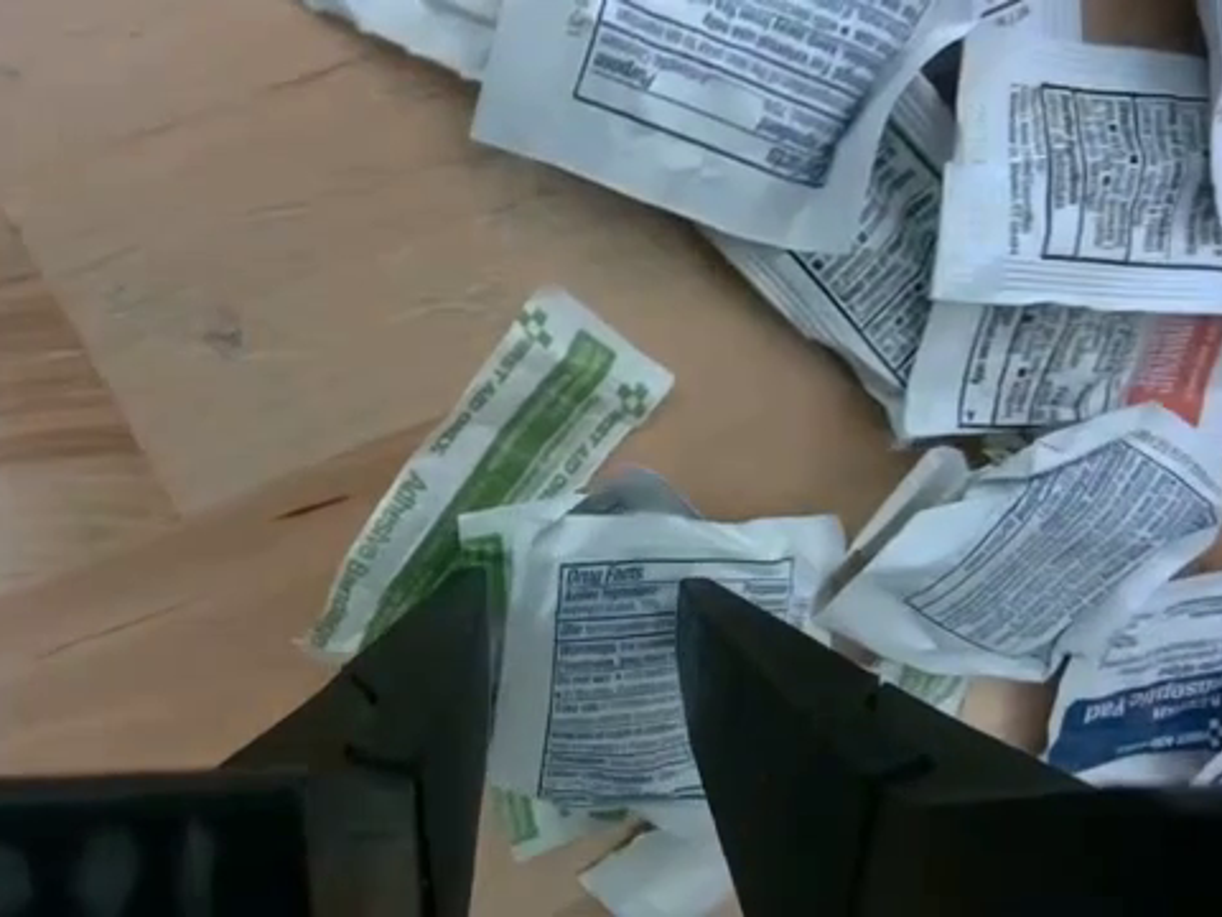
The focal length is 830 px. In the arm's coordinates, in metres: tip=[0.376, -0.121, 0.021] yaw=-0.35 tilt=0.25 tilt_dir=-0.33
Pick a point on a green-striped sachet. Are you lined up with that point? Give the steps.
Green-striped sachet: at (490, 472)
Where the gripper would land: (582, 593)
Gap right in the image ≈ -0.011 m
Gap up in the image ≈ 0.016 m
Image right, in the arm's axes = (cos(yaw), sin(yaw)) = (cos(-0.35), sin(-0.35)) = (0.939, -0.343)
Image up, in the arm's axes = (-sin(yaw), cos(yaw)) = (0.343, 0.939)
Move = gap right × image right + gap up × image up = -0.011 × (0.939, -0.343) + 0.016 × (0.343, 0.939) = (-0.005, 0.019) m
New position = tip + move = (0.376, -0.121) + (-0.005, 0.019) = (0.371, -0.102) m
Distance to move = √((-0.005)² + 0.019²) = 0.01965 m
Lined up (within 0.02 m)? 0.01965 < 0.02, so yes
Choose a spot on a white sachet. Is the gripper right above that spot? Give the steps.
White sachet: at (612, 668)
Where the gripper would land: (582, 593)
Gap right in the image ≈ 0.004 m
Gap up in the image ≈ -0.012 m
Image right, in the arm's axes = (cos(yaw), sin(yaw)) = (cos(-0.35), sin(-0.35)) = (0.939, -0.343)
Image up, in the arm's axes = (-sin(yaw), cos(yaw)) = (0.343, 0.939)
Move = gap right × image right + gap up × image up = 0.004 × (0.939, -0.343) + (-0.012) × (0.343, 0.939) = (0.000, -0.013) m
New position = tip + move = (0.376, -0.121) + (0.000, -0.013) = (0.376, -0.134) m
Distance to move = √(0.000² + (-0.013)²) = 0.013 m
Lined up (within 0.02 m)? 0.013 < 0.02, so yes
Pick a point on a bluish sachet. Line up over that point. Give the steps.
Bluish sachet: at (1187, 722)
Where the gripper would land: (582, 593)
Gap right in the image ≈ 0.113 m
Gap up in the image ≈ -0.038 m
Image right, in the arm's axes = (cos(yaw), sin(yaw)) = (cos(-0.35), sin(-0.35)) = (0.939, -0.343)
Image up, in the arm's axes = (-sin(yaw), cos(yaw)) = (0.343, 0.939)
Move = gap right × image right + gap up × image up = 0.113 × (0.939, -0.343) + (-0.038) × (0.343, 0.939) = (0.093, -0.074) m
New position = tip + move = (0.376, -0.121) + (0.093, -0.074) = (0.469, -0.195) m
Distance to move = √(0.093² + (-0.074)²) = 0.119 m
Lined up already (within 0.02 m)? 0.119 ≥ 0.02, so no
